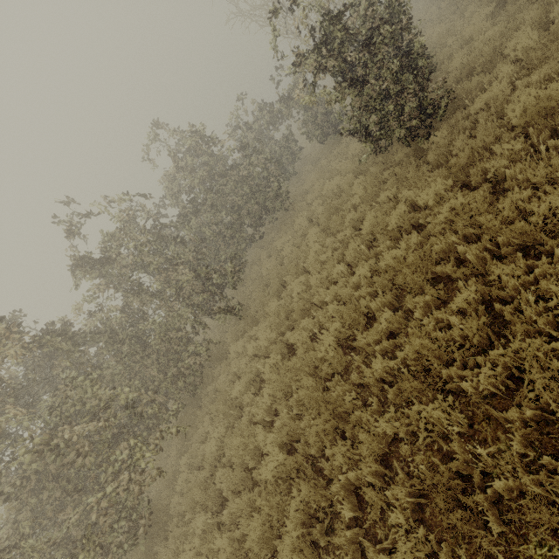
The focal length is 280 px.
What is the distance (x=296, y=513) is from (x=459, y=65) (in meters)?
11.7

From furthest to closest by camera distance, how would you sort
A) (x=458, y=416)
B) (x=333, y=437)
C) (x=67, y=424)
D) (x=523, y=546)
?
1. (x=67, y=424)
2. (x=333, y=437)
3. (x=458, y=416)
4. (x=523, y=546)

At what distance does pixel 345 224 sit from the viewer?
8438 mm

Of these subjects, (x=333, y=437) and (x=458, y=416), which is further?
(x=333, y=437)

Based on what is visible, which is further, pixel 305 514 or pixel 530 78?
pixel 530 78

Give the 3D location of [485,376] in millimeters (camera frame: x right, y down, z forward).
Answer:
(2538, 1202, 3449)

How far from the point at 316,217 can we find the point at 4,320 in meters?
10.8

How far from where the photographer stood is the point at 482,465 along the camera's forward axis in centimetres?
310

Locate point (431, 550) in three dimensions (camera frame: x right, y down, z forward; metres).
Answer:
(1.72, 3.06, 3.15)

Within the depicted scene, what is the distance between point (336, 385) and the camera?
5391mm

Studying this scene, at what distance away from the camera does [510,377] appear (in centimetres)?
349

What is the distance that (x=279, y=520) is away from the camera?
178 inches

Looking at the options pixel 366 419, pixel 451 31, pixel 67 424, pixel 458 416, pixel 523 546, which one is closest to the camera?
pixel 523 546

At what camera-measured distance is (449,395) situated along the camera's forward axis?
3.94m

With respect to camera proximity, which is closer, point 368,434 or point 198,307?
point 368,434

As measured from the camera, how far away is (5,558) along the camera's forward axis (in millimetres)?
5160

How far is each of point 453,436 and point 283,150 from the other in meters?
15.9

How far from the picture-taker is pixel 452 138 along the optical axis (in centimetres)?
657

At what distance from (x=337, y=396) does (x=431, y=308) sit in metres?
2.31

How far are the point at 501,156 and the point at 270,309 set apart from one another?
21.8 ft

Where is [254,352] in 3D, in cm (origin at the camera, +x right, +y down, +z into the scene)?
(-76, 223, 855)

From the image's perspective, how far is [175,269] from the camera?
9844 millimetres

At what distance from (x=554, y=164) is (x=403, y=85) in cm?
423
